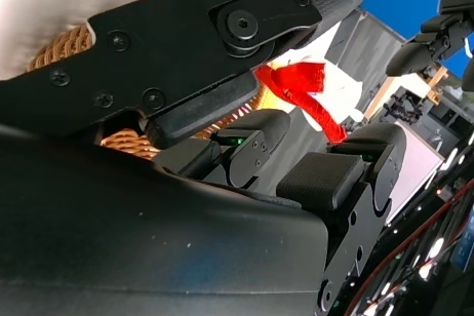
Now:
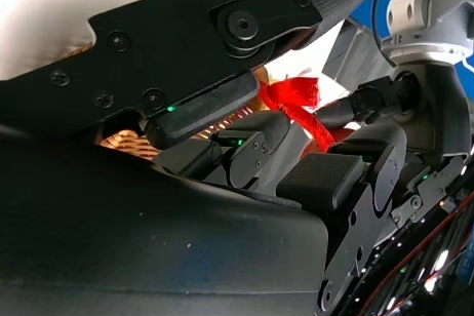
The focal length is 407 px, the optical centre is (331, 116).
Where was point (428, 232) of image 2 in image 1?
[424, 220]
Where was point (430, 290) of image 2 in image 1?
[424, 277]
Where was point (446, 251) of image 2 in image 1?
[442, 239]
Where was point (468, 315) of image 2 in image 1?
[461, 302]
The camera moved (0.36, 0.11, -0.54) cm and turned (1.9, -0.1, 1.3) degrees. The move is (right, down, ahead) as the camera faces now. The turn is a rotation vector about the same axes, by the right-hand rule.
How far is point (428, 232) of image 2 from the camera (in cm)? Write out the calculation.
Match in image 1: (424, 220)
Lens distortion: small
Without the rotation = (424, 220) rotated by (-1.9, 0.1, -1.3) degrees = (428, 232)
Parallax in x = 428 - 428 = 0 px, too small to triangulate
Estimated depth ≈ 454.3 cm
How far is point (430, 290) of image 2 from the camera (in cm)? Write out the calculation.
Match in image 1: (424, 277)
Lens distortion: small
Without the rotation = (424, 277) rotated by (-1.9, 0.1, -1.3) degrees = (430, 291)
Parallax in y = 291 - 290 = 1 px, too small to triangulate
Estimated depth ≈ 395.5 cm
